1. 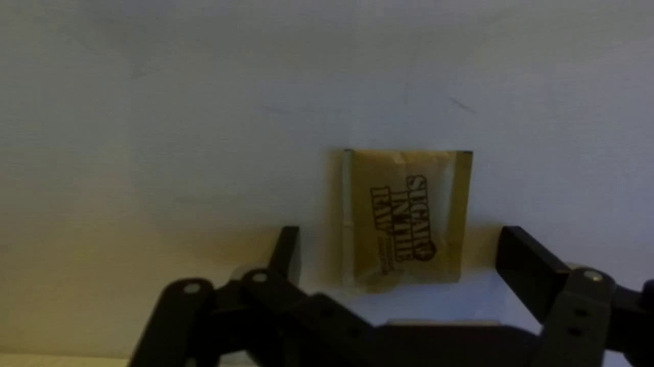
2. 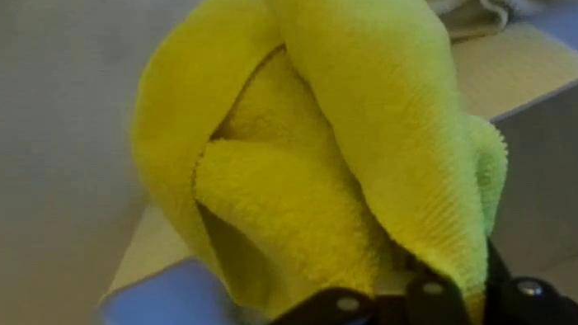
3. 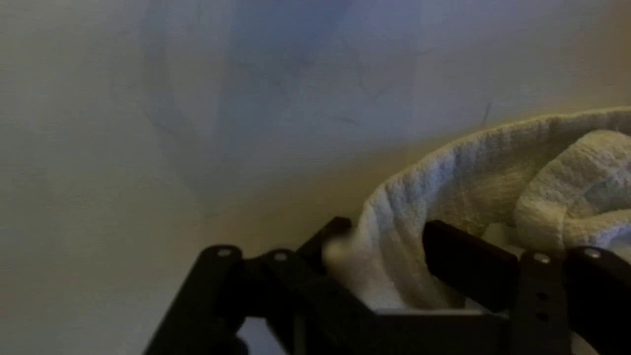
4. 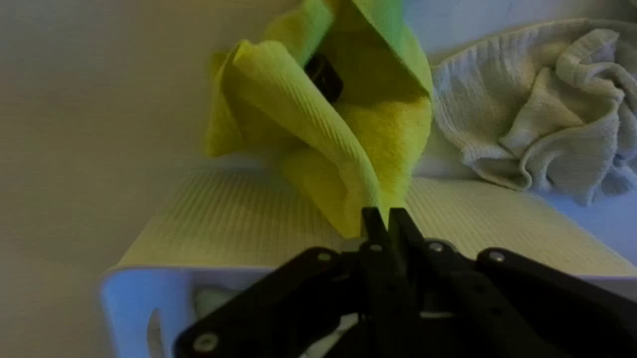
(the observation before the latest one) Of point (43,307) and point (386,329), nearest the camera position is point (386,329).
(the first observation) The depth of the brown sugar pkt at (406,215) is 15.0 cm.
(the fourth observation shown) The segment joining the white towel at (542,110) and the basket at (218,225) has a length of 29.7 cm.
